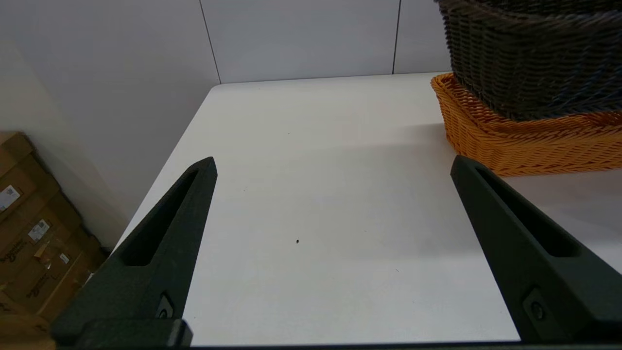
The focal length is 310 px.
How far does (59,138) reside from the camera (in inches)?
30.09

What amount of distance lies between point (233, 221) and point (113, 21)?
0.497m

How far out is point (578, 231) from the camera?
1.183 feet

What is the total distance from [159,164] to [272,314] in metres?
0.660

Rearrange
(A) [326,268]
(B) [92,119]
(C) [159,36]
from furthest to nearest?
1. (B) [92,119]
2. (C) [159,36]
3. (A) [326,268]

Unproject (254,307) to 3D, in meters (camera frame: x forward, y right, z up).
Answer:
(0.305, -0.060, -0.125)

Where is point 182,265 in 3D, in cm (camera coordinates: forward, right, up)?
(8.4, -3.6, -2.3)

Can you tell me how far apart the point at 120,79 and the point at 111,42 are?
0.254 ft

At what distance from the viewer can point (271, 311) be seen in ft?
0.992

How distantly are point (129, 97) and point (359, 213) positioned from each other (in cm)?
60.1

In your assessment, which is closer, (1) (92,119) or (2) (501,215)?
(2) (501,215)

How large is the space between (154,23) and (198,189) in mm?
649

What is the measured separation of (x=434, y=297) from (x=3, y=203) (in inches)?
38.01

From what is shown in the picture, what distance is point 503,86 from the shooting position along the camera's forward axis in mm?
341

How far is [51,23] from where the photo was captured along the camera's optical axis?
23.16 inches

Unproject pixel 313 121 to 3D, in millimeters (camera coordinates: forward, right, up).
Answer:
(563, -4, 104)

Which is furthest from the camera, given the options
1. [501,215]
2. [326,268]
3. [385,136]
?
[385,136]

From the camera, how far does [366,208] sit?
0.400 meters

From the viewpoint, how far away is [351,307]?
0.992 feet

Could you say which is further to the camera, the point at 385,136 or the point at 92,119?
the point at 92,119

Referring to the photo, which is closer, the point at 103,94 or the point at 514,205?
the point at 514,205

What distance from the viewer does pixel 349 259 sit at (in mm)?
344

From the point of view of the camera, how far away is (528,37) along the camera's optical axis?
0.290 metres
